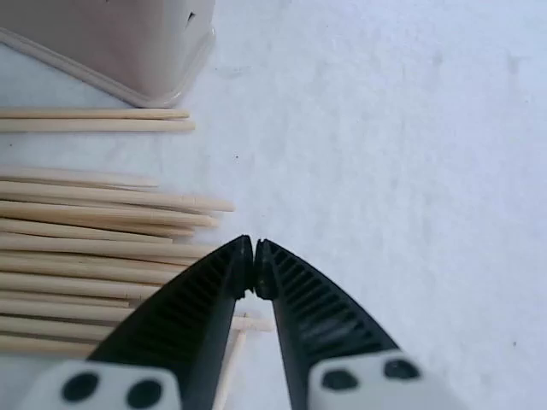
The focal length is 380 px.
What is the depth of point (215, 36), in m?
0.21
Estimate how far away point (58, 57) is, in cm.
18.4
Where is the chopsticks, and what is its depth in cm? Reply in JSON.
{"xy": [95, 248], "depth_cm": 15.9}
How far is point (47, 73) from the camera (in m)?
0.19
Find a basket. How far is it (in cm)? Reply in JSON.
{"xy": [129, 47], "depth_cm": 16.1}
